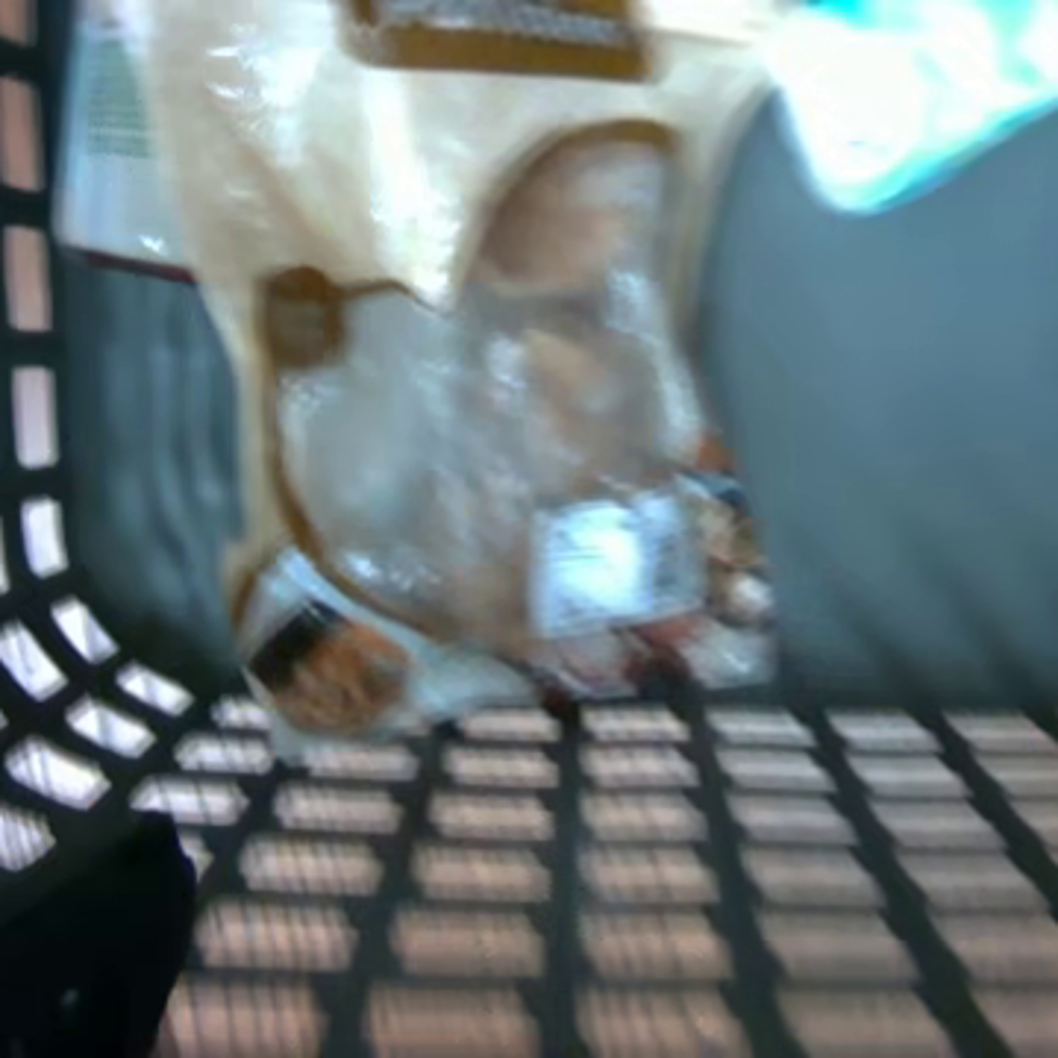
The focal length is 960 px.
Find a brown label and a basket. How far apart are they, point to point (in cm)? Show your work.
Brown label: pixel (565, 42), depth ~ 21.5 cm
Basket: pixel (865, 862), depth ~ 23.8 cm
Difference across the image ~ 20.6 cm
Depth difference = 23.8 - 21.5 = 2.3 cm
Distance = sqrt(difference across the image**2 + depth difference**2) = sqrt(20.6**2 + 2.3**2) = 20.7 cm
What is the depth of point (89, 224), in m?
0.208
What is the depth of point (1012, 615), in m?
0.308
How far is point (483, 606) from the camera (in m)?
0.260
